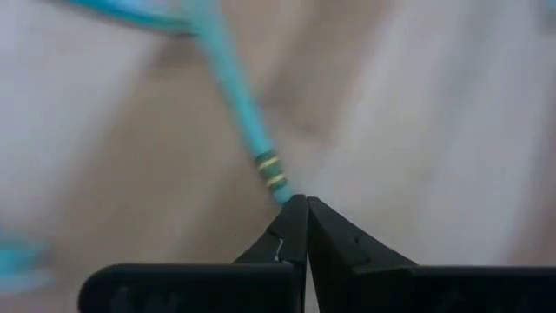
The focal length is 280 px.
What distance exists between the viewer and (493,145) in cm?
13.3

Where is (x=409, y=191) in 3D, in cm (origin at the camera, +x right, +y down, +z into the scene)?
(5.7, 1.5, 12.2)

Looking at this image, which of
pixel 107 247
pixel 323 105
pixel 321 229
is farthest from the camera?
pixel 323 105

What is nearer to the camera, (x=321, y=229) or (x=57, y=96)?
(x=321, y=229)

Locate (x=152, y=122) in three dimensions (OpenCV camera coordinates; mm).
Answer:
(-48, -13, 106)

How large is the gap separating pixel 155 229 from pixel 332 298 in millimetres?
67

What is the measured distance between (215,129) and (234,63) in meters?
0.029

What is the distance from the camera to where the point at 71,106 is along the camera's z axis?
102 millimetres

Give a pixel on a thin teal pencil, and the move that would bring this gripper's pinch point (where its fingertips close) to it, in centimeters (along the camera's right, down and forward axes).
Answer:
(232,87), offset (-2.9, -4.7, 0.4)

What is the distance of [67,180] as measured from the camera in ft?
0.324

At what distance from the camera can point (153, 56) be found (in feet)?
0.359

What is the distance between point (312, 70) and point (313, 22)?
0.023m

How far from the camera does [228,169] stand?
10.9 centimetres

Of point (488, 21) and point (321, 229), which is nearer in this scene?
point (321, 229)

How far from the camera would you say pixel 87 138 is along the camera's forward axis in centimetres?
10.2

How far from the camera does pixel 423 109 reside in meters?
0.128

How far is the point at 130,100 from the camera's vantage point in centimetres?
10.6

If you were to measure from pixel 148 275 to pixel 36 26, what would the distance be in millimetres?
118
